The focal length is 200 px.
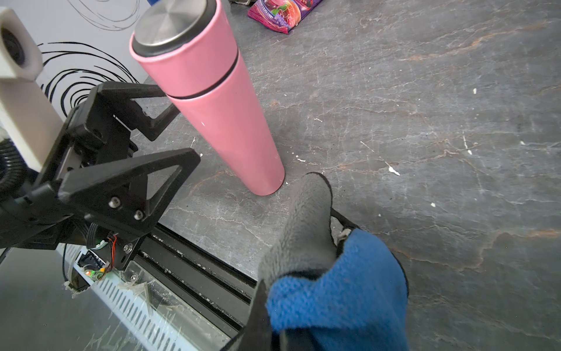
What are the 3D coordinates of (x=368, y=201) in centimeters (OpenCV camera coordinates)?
(12.1, 3.2, 25.2)

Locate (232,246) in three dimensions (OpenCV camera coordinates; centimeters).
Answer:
(-6.3, 9.8, 29.0)

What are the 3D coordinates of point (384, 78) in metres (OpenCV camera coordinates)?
(0.178, -0.146, 0.318)

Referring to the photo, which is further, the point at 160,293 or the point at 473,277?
the point at 160,293

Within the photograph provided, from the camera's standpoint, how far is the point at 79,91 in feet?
1.756

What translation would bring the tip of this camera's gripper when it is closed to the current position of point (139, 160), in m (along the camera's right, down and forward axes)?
(-0.099, -0.060, 0.047)

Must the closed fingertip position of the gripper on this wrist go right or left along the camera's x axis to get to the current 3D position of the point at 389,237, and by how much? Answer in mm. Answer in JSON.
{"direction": "right", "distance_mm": 133}

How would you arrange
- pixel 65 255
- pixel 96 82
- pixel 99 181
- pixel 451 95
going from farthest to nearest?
pixel 96 82
pixel 65 255
pixel 451 95
pixel 99 181

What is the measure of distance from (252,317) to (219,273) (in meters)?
0.237

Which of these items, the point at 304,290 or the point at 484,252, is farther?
the point at 484,252

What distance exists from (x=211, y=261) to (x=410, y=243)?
261 millimetres

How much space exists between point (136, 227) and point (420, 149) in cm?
32.5

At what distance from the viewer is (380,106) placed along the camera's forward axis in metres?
0.300

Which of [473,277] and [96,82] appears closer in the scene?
[473,277]

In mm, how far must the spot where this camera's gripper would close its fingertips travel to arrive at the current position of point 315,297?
33

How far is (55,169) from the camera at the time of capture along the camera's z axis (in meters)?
0.145

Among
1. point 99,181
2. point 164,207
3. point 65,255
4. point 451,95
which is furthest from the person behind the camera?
point 65,255

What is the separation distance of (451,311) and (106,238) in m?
0.507

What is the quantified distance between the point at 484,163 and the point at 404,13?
29.6 cm

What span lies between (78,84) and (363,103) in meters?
0.717

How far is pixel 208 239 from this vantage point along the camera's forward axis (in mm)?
307

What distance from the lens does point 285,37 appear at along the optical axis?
45.1 cm

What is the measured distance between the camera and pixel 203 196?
0.344 m

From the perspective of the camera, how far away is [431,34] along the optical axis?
1.052 ft

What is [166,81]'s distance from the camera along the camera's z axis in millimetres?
131

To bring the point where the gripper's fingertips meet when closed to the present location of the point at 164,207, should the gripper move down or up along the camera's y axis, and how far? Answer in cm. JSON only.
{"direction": "up", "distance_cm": 2.5}

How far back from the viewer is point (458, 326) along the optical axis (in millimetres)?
183
